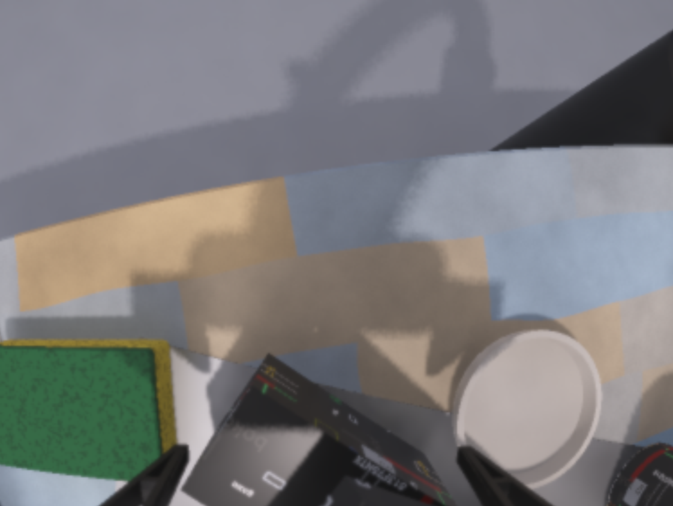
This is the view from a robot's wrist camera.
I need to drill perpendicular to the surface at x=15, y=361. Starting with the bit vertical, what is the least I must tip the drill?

Around 0 deg

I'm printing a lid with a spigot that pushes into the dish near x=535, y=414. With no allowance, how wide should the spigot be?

Around 78 mm

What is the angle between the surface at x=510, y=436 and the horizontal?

Around 0 deg

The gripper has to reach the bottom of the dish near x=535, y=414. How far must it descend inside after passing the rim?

Around 12 mm

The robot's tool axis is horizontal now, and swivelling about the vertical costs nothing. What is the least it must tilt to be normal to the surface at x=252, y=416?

Around 90 deg

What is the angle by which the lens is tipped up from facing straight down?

Around 4 deg

